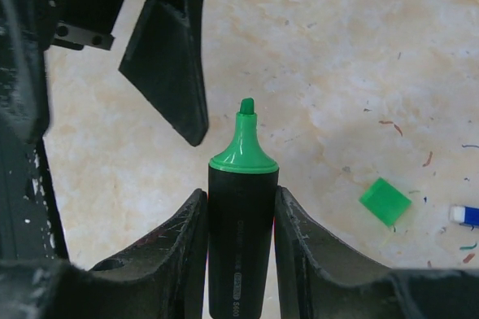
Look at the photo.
The breadth of the small bright green cap at <383, 199> is about 1.2 inches.
